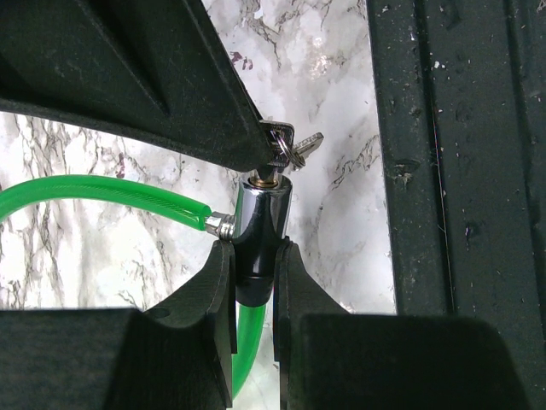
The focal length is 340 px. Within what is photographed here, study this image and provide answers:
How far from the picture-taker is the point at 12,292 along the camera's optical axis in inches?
12.98

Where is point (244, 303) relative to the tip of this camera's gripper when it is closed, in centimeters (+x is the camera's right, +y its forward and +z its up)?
(-0.7, -0.5, -2.2)

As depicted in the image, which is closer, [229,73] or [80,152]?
[229,73]

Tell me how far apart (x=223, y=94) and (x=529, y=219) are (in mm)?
173

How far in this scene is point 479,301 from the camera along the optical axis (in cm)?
18.4

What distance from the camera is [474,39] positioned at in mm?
186

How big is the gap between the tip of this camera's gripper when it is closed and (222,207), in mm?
101

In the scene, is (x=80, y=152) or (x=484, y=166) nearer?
(x=484, y=166)

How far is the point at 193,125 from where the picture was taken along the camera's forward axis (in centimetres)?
10.2

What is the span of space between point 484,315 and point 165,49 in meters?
0.200

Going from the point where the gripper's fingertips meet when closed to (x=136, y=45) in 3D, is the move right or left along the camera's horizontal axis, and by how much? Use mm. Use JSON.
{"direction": "left", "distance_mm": 29}

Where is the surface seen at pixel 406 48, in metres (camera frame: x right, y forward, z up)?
(0.080, 0.202, 0.098)

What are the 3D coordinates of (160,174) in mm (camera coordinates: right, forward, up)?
(-91, 264, 27)

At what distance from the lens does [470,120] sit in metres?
0.186

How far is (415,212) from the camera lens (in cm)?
19.9

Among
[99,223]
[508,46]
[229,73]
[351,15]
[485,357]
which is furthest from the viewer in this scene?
[99,223]

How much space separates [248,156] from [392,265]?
129mm

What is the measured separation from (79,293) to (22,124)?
18.0cm

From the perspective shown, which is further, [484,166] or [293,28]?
[293,28]

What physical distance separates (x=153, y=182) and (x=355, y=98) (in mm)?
166

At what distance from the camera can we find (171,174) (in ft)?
0.853

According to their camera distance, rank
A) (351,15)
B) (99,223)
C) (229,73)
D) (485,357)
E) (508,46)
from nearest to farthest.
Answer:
(485,357), (229,73), (508,46), (351,15), (99,223)

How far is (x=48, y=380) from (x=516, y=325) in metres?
0.214

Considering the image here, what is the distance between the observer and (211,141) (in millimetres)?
106

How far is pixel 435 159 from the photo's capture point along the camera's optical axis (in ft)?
0.646

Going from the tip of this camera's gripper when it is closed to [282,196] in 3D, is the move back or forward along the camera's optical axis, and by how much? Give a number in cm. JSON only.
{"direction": "back", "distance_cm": 2.6}

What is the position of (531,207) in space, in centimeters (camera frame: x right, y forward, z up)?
(13.5, 17.5, 0.1)
